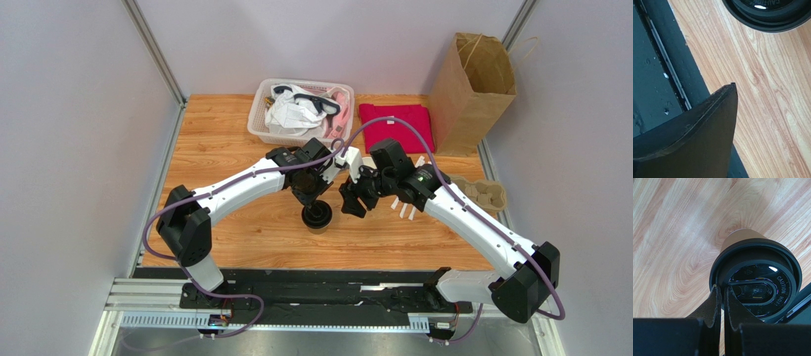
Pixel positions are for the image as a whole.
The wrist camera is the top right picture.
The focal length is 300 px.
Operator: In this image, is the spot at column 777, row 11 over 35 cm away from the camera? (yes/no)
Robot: no
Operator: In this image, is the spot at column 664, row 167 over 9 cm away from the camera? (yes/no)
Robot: no
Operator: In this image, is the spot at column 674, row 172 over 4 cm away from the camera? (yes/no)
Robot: yes
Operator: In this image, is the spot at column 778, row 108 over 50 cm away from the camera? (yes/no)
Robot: no
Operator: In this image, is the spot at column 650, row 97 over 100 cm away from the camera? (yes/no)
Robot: no
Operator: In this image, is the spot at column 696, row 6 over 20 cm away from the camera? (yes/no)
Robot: yes
